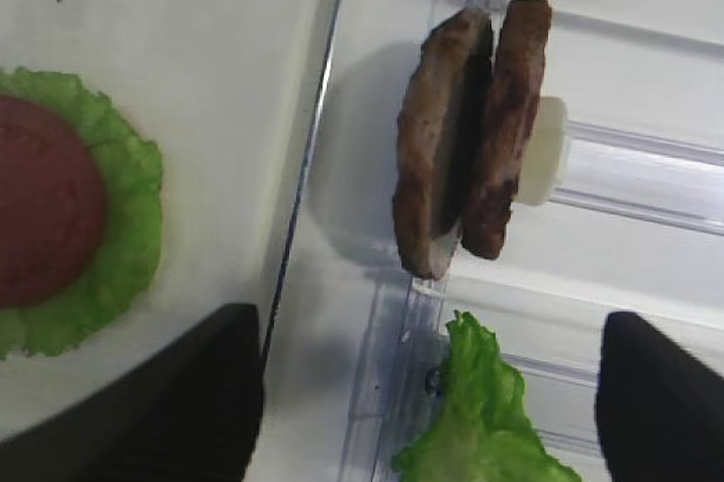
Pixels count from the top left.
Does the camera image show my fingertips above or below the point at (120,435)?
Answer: Above.
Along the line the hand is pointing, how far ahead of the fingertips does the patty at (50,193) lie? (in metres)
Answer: 0.144 m.
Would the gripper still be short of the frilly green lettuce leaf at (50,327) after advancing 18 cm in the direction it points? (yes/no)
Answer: No.
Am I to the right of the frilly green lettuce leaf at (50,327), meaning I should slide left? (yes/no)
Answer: Yes.
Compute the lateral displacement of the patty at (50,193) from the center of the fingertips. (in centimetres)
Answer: 15.0 cm left.
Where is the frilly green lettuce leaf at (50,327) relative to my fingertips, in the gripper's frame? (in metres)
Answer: 0.155 m left / 0.078 m down / 0.132 m forward.
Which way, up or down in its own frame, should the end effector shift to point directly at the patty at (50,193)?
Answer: Down.
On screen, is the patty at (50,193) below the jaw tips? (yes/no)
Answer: No.
